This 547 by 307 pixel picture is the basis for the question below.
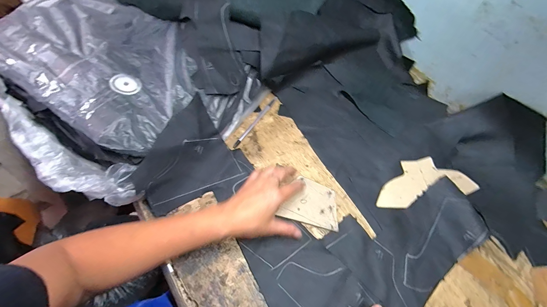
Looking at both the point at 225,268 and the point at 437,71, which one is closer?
the point at 225,268

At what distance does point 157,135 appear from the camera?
1.185 feet

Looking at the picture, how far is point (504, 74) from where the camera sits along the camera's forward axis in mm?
433

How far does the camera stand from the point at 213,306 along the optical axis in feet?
1.07

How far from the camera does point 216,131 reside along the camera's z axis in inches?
16.34

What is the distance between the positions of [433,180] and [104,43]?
0.59 metres

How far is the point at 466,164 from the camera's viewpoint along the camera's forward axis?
18.01 inches

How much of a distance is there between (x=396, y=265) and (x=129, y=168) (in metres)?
0.42

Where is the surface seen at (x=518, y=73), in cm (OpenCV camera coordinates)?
(42.1, -13.8, 41.6)

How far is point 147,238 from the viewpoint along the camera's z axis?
293 mm

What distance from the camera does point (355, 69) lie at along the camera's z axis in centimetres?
53.2

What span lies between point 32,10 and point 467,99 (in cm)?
81.2

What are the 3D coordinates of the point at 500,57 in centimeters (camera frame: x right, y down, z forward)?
(40.2, -17.0, 42.9)

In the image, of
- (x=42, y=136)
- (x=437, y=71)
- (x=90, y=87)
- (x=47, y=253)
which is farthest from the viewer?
(x=437, y=71)

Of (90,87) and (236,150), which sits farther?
(236,150)

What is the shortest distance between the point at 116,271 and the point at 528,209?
2.132ft

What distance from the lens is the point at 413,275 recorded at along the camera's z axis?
14.48 inches

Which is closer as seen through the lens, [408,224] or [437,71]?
[408,224]

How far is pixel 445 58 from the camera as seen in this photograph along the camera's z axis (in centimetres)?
49.9

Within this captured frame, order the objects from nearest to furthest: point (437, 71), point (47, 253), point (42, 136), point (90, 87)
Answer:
point (47, 253) → point (90, 87) → point (42, 136) → point (437, 71)

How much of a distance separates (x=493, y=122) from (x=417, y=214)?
226 millimetres

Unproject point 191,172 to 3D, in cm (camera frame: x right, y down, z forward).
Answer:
(-13.1, 3.0, 38.9)

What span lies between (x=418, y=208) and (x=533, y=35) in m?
0.33
